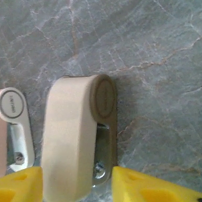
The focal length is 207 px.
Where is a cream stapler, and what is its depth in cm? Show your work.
Location: (66, 143)
Opposite edges: (78, 76), (78, 201)
Size in pixels = 201 - 76 = 125 px
True size ≈ 5.9 cm
Depth = focal length × true size / size in pixels = 207 × 5.9 / 125 = 9.8 cm
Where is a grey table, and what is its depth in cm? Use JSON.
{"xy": [170, 53], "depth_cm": 10.0}
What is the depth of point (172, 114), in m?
0.102
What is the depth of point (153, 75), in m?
0.106
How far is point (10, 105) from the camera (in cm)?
14.8
